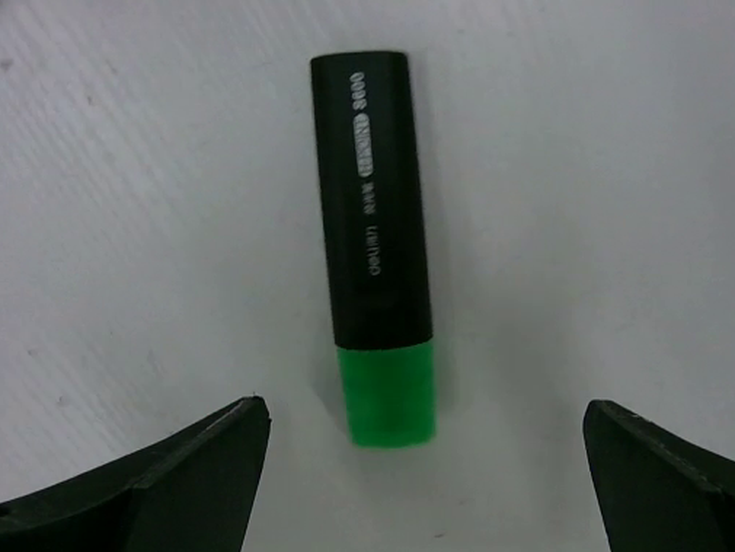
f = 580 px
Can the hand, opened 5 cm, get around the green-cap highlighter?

Yes

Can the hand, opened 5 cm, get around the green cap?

Yes

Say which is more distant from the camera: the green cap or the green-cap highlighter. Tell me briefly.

That's the green cap.

